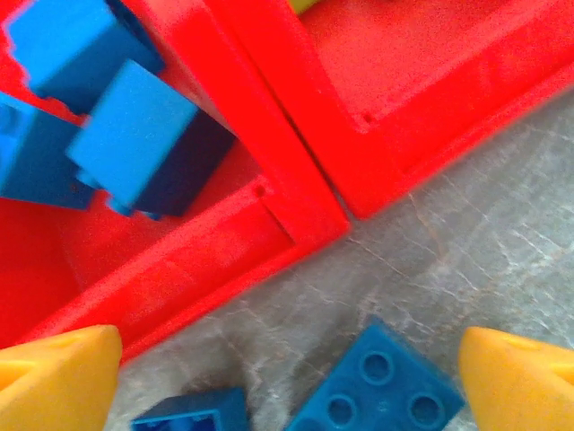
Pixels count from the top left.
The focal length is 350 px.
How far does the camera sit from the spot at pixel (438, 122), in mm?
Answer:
82 mm.
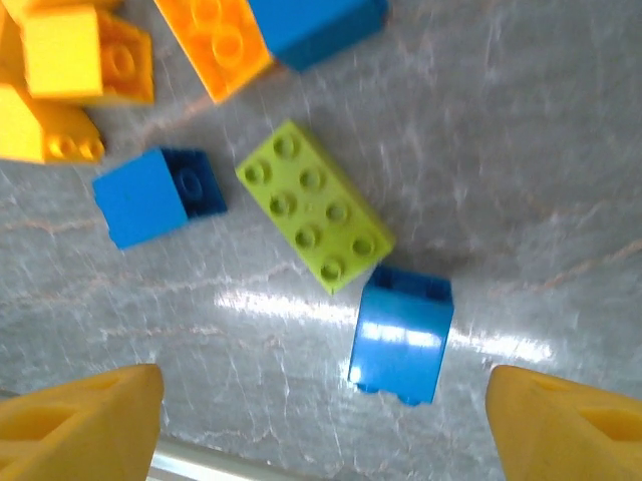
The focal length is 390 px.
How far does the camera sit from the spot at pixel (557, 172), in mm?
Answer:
143 mm.
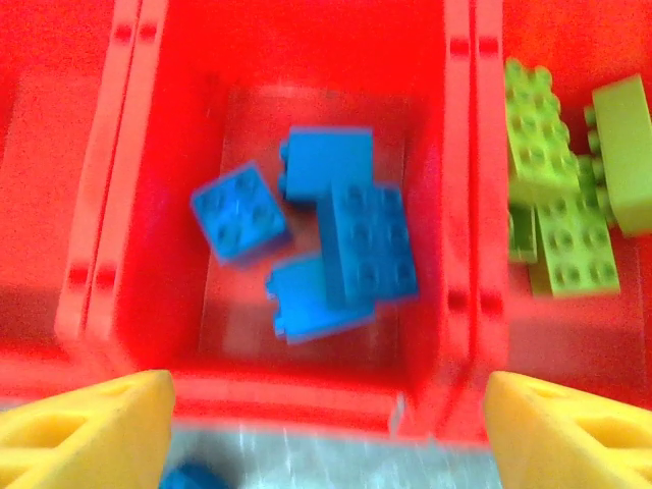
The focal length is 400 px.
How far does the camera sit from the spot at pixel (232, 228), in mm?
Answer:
167 mm.
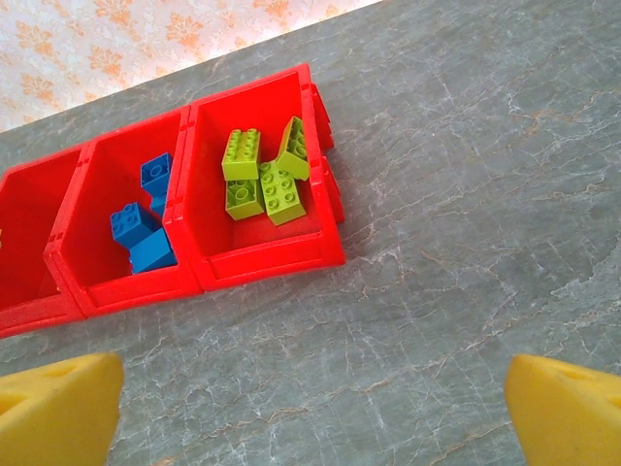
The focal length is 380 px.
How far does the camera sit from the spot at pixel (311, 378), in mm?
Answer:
277 mm.
